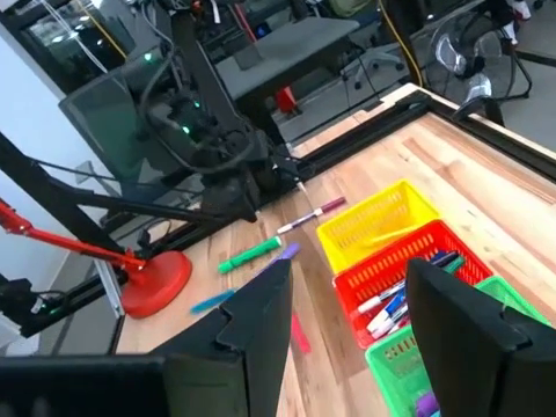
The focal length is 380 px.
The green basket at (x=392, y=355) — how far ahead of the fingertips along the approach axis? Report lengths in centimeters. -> 19.8 cm ahead.
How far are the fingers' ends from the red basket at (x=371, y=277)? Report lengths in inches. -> Close to 14.6 in.
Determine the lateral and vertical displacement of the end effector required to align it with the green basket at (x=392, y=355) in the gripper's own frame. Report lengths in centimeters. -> Move 6.3 cm to the right and 20.9 cm down.
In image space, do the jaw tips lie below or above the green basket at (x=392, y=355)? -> The jaw tips appear above the green basket at (x=392, y=355) in the photo.
